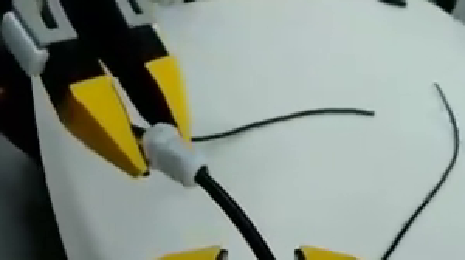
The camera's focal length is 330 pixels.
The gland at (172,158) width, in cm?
1.6 centimeters
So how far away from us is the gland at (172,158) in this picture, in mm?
132 millimeters
